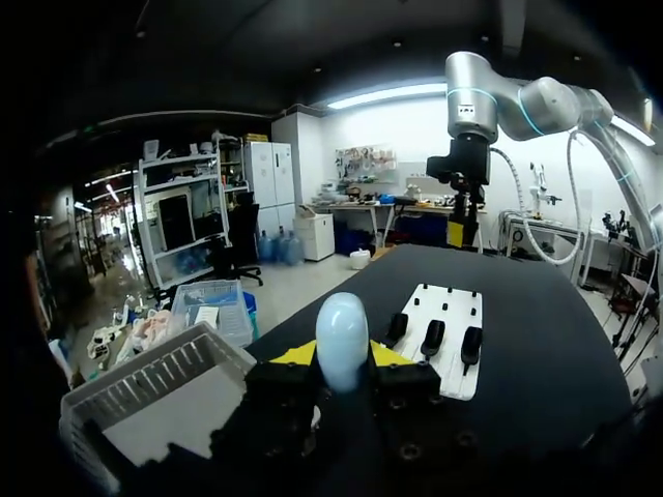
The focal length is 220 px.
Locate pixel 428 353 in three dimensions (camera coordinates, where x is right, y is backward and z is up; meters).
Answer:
(0.108, -0.257, -0.123)

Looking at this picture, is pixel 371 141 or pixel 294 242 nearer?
pixel 294 242

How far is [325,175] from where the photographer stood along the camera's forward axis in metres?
3.91

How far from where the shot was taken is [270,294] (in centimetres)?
215.7

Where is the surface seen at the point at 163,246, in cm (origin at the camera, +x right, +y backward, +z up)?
(-230.7, -202.0, 17.4)

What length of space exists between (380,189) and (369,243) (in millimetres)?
938

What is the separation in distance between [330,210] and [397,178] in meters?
1.24

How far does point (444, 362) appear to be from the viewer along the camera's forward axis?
265mm

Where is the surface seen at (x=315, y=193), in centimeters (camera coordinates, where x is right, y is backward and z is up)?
(-57.0, -379.8, 122.6)

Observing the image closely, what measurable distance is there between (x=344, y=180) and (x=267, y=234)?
1.62 meters

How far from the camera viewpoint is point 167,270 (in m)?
2.19

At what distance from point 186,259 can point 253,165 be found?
5.450 feet

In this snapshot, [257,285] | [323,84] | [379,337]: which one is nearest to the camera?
[379,337]

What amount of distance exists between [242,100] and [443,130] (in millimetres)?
3148

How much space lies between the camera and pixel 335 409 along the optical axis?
220mm

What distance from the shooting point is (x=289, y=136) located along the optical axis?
337.2 cm

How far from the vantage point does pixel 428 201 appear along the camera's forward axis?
278.2 centimetres

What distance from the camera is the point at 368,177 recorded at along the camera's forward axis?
134.12 inches

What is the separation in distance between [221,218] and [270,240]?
2.649ft

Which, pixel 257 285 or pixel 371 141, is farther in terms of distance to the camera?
pixel 371 141

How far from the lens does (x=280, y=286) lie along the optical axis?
7.688 feet

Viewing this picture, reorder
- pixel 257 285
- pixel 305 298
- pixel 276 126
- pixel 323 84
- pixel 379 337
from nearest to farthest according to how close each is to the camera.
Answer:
pixel 379 337 < pixel 305 298 < pixel 257 285 < pixel 323 84 < pixel 276 126

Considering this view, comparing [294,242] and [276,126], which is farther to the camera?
[276,126]
